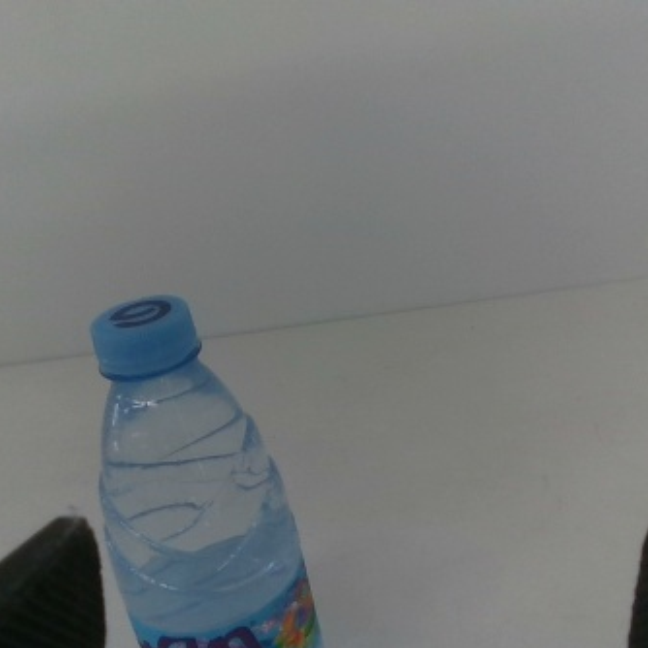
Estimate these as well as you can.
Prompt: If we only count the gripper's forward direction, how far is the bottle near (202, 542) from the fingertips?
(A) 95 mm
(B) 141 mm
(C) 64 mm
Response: (B)

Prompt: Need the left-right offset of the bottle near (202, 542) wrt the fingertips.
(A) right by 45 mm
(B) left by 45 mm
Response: (B)

